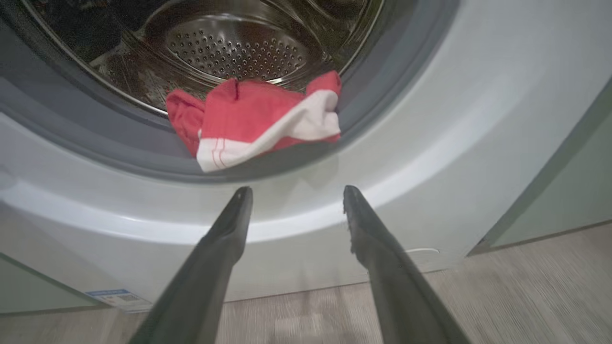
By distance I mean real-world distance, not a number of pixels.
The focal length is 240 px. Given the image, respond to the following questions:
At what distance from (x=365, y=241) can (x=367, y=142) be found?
0.141 metres

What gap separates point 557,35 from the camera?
139 mm

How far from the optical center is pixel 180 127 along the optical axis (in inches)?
7.77

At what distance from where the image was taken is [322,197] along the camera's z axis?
0.251 metres

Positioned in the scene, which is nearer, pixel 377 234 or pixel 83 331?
pixel 377 234

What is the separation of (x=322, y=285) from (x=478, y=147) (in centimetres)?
32.3

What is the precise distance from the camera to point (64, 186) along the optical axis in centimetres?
19.8

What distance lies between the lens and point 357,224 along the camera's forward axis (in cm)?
8.3

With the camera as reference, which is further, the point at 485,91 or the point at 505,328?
the point at 505,328

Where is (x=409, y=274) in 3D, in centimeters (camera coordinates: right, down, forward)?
(2.8, 2.9, 6.2)

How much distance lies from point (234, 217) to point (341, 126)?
0.127 metres

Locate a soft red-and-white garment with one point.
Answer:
(268, 120)

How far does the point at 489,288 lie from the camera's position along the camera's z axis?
0.418m

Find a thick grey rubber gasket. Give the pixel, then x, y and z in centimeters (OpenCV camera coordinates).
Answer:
(85, 143), at (-16.9, -1.8, 17.6)

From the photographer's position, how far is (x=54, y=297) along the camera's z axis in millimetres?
344

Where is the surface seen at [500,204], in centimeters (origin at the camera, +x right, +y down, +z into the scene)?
(22.6, 4.5, 26.6)

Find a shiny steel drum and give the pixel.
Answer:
(229, 42)

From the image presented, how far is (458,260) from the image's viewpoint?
1.251 feet

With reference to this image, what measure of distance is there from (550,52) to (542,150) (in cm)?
10.4

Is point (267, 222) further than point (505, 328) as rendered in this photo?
No
